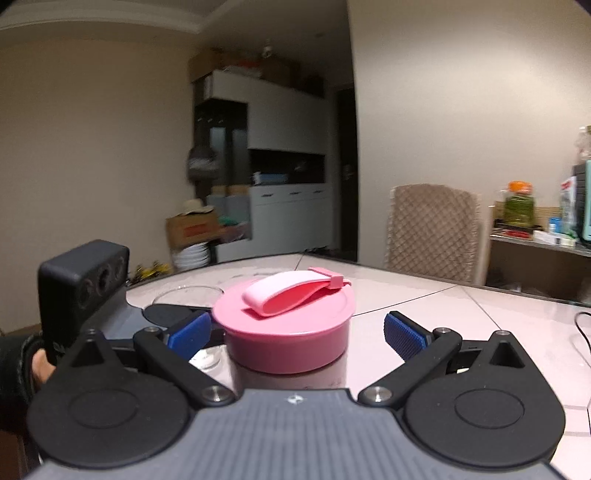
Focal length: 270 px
The real-world distance between point x=376, y=106 and point x=164, y=170 is approximately 1.76 m.
The segment joining point x=209, y=240 and point x=133, y=367 has a length of 2.23 m.
Measured from the camera, point x=376, y=106 is 1.28 m away.
Measured point to point, point x=489, y=311 and point x=157, y=116 are 2.51 m apart.
In camera coordinates, point x=133, y=367 has a depth of 0.08 m.
From the viewpoint of this photo, point x=164, y=170 is 2.09 m away.
Point x=209, y=240 is at a depth of 2.21 m.
The picture puts point x=489, y=311 at a depth of 0.38 m.
